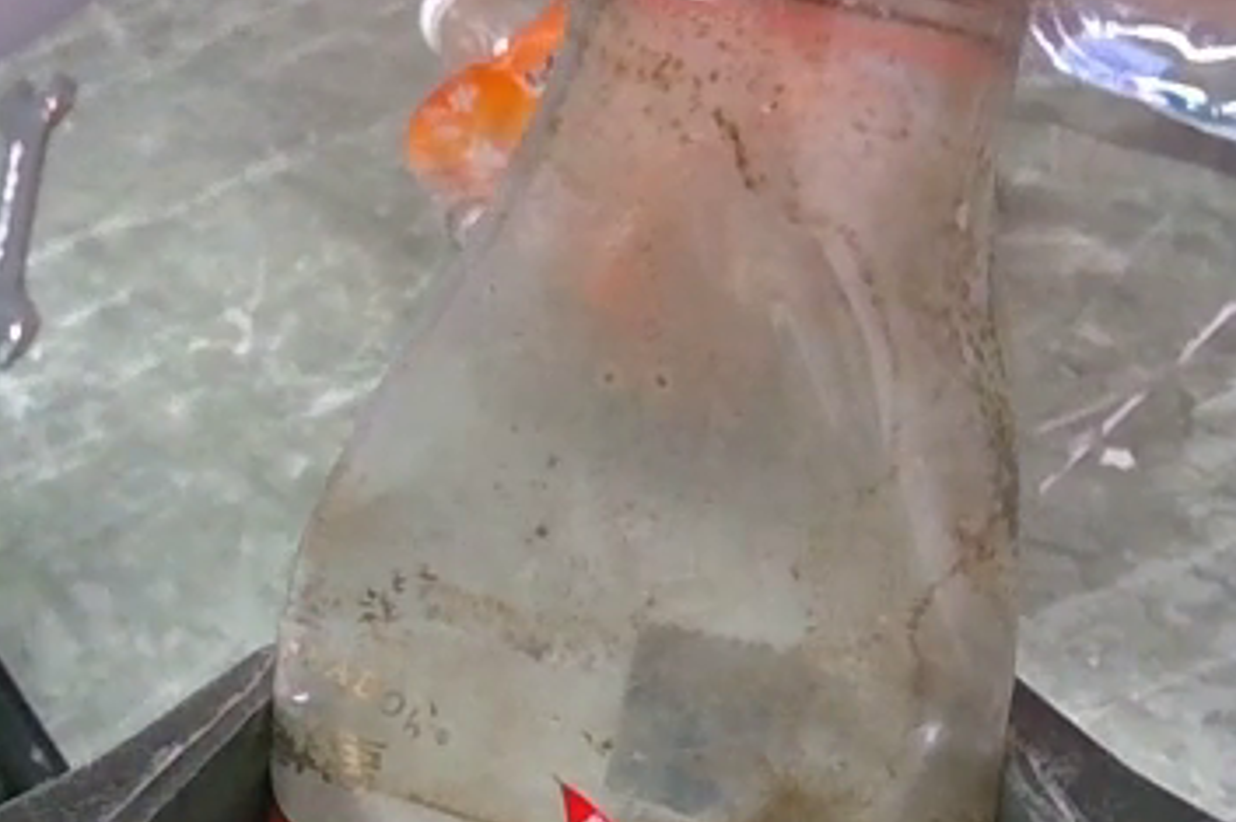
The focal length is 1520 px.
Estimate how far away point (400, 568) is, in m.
0.113
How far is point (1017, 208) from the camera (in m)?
0.455
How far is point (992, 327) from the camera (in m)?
0.118
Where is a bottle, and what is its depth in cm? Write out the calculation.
Location: (684, 540)
Edges: (339, 465), (1013, 549)
Span in pixels = √((1013 − 339)² + (549 − 465)²) = 679 px
Physical span ≈ 5.2 cm
Depth = focal length × physical span ÷ span in pixels = 1520 × 5.2 ÷ 679 = 11.6 cm
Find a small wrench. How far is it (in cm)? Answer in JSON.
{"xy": [8, 225], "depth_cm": 58.4}
